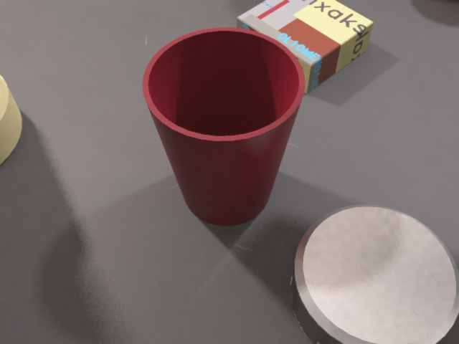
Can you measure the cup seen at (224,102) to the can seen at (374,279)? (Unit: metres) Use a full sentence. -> The cup seen at (224,102) and the can seen at (374,279) sit about 0.136 m from each other.
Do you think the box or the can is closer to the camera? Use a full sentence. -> Checking the box against the can, the one with less depth is the can.
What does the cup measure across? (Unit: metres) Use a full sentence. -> A gripper closing on the cup needs an opening of about 0.076 m.
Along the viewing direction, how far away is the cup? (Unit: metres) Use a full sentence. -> From where the picture was taken, the cup is about 0.318 m away.
